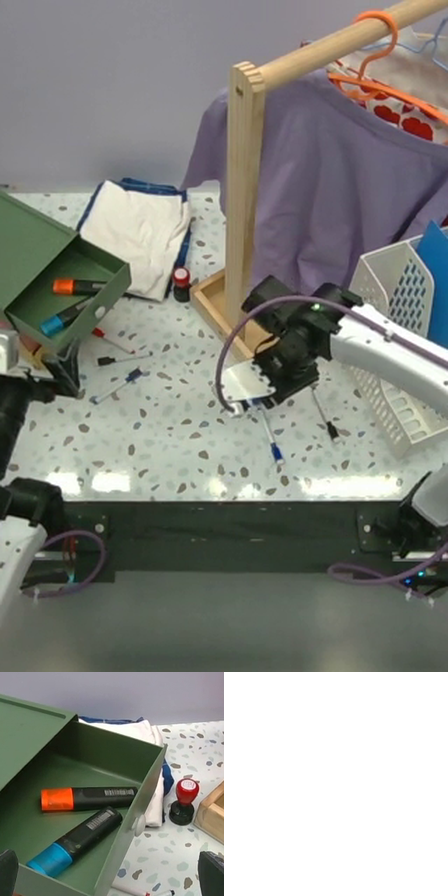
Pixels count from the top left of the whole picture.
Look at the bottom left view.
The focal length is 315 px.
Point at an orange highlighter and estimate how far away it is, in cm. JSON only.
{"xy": [88, 799], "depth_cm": 33.2}
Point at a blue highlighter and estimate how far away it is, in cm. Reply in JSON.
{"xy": [75, 842], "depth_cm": 29.1}
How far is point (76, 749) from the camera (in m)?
0.38
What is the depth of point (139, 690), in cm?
69.1
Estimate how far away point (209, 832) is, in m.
0.51
